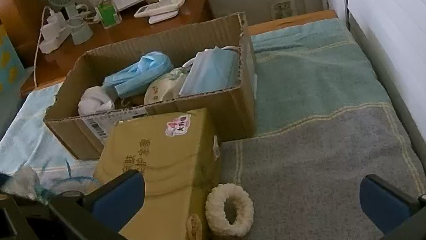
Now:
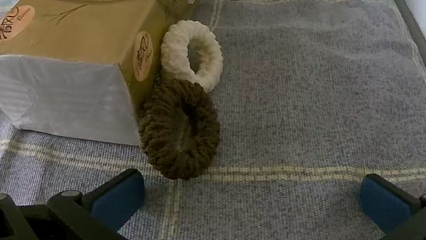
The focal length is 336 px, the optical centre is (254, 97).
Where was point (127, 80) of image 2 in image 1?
out of view
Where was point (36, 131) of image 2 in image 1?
out of view
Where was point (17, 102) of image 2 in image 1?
out of view
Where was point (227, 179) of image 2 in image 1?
out of view
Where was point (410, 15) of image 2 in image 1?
[401, 102]
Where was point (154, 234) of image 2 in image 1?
out of view
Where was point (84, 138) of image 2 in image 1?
out of view
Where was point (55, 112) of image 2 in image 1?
out of view
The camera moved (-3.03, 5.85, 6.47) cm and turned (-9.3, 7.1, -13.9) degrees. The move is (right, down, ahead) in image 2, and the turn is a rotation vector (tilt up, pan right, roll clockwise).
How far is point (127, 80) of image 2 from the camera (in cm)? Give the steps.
Same point in image 1: out of view, so can't triangulate
Depth by eye ≈ 13.3 cm
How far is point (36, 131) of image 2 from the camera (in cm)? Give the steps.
Same point in image 1: out of view, so can't triangulate
Depth by eye ≈ 16.7 cm
